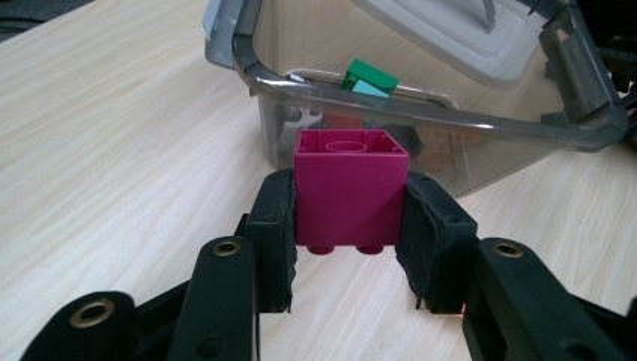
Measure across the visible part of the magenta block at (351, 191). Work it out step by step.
Real size ≈ 3.1 cm
Endpoints: (296, 191), (403, 191)
Size in the image = 403 - 296 = 107 px
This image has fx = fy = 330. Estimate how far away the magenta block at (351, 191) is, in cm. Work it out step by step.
Depth = focal length × real size / size in the image = 330 × 3.1 / 107 = 9.6 cm
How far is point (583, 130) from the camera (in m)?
0.185
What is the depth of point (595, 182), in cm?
34.3
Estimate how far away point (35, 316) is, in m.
0.211
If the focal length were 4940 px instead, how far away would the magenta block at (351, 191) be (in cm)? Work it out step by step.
Depth = focal length × real size / size in the image = 4940 × 3.1 / 107 = 143.1 cm
